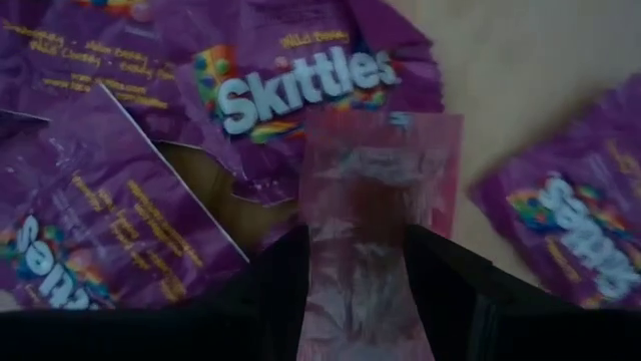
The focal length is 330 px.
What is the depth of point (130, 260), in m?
0.09
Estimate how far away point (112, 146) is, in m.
0.09
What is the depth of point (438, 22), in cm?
10.7
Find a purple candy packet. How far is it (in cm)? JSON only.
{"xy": [274, 56], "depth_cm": 9.3}
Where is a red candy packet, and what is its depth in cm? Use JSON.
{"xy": [377, 156], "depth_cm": 10.1}
